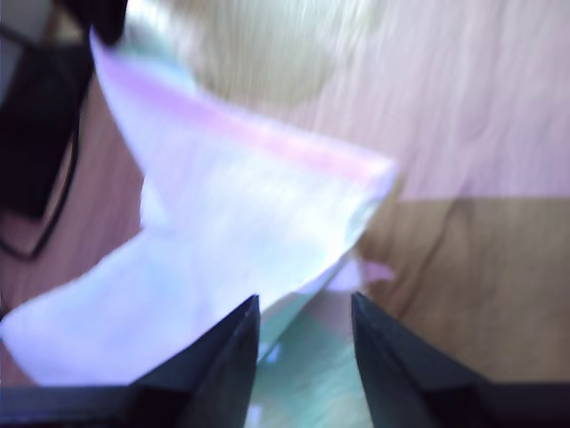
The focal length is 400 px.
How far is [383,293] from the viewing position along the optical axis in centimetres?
16.5

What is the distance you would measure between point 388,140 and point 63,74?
0.349 m

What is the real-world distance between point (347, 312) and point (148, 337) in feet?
0.392

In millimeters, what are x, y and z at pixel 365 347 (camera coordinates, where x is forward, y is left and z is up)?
(112, -21, -36)

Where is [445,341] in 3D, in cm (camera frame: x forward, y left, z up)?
(14.7, -5.6, -4.5)

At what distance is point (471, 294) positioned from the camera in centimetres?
14.6

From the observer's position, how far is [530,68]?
0.504 ft

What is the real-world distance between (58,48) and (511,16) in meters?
0.421

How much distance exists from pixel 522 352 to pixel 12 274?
40.0cm

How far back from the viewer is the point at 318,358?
17.1 centimetres

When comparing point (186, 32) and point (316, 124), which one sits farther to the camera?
point (186, 32)

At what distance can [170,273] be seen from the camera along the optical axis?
22.9cm

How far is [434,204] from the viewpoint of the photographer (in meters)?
0.162

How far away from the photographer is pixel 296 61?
0.741ft

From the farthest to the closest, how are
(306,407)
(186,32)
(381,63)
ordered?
(186,32), (381,63), (306,407)

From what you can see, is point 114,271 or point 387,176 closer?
point 387,176

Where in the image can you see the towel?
(250, 224)

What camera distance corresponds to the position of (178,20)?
0.307 m
